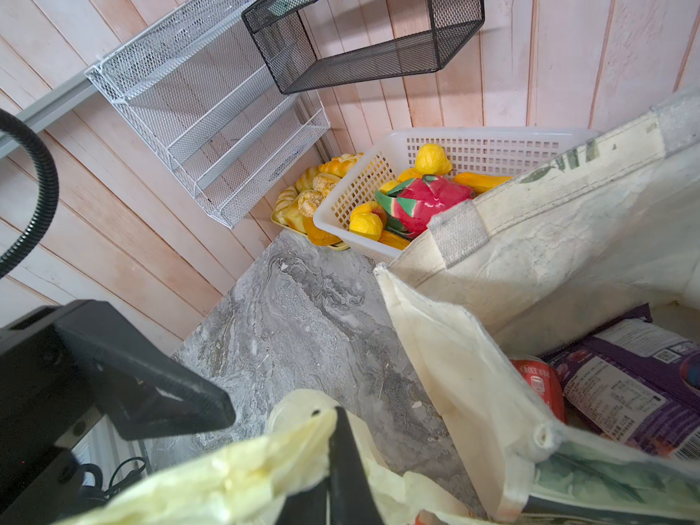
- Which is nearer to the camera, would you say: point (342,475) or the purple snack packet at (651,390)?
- Point (342,475).
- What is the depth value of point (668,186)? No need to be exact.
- The camera is 22 centimetres from point (668,186).
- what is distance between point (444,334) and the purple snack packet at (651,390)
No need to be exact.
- Around 19 centimetres.
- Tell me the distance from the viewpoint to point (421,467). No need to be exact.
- Looks like 34 centimetres.
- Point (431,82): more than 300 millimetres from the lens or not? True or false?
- true
